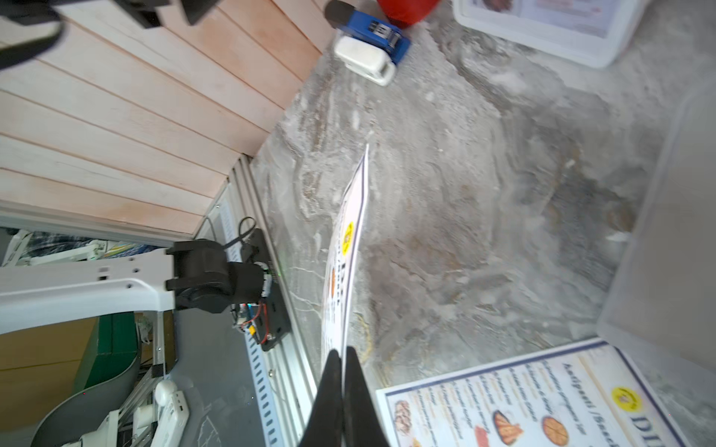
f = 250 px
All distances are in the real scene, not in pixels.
distance from point [176, 125] to point [384, 239]? Answer: around 0.468 m
What's the z-distance of point [384, 239] from the camera? Answer: around 0.310 m
Quick one: depth of point [176, 125]? Answer: around 0.496 m
Say the depth of point [433, 32]. Answer: around 0.322 m
Who's farther from the camera here, point [575, 264] or point [380, 183]? Answer: point [380, 183]
How far into the scene is point [384, 179], counting from the camera? Answer: around 0.329 m
From this vantage point, how far off is point [283, 296]? Answer: around 0.409 m
